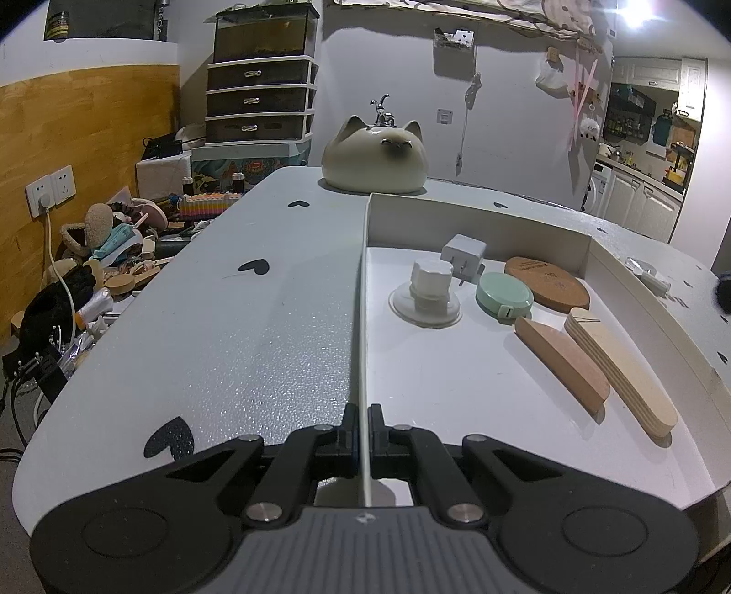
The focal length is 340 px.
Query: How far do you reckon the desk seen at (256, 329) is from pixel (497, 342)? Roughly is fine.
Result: 170 mm
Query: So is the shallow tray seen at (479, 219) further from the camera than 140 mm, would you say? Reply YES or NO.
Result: YES
